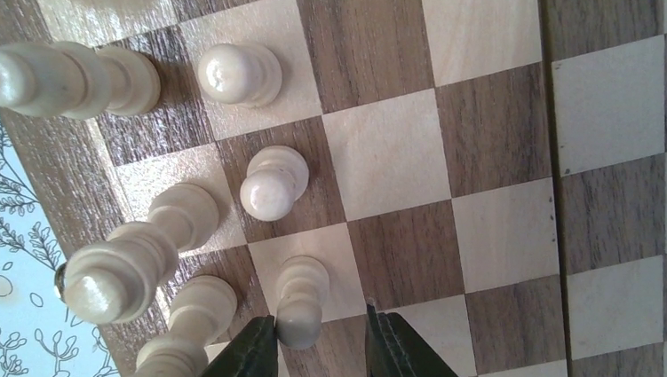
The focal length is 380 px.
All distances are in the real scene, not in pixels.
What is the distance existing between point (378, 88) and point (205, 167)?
5.2 centimetres

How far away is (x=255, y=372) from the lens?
0.227 ft

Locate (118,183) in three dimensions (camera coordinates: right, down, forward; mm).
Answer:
(-61, -2, 106)

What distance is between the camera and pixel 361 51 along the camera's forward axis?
3.86 inches

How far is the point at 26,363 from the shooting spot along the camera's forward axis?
14.7 centimetres

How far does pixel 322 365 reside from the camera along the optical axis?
121mm

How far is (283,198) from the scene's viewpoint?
0.080m

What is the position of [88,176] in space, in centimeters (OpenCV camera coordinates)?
(-6.9, -0.3, 10.5)

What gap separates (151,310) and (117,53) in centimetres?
7.5

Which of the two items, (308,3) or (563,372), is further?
(563,372)

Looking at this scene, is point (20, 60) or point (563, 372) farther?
point (563, 372)

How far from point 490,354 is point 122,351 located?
119 millimetres

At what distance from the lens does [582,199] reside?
10.8 centimetres

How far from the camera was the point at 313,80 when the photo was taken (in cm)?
10.0

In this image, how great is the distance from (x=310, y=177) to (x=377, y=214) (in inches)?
0.85

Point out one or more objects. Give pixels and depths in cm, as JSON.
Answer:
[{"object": "board", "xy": [495, 162], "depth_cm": 10.5}, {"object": "pale pawn", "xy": [302, 295], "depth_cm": 9.8}]

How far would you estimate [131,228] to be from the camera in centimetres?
7.5

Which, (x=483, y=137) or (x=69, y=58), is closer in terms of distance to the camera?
(x=69, y=58)
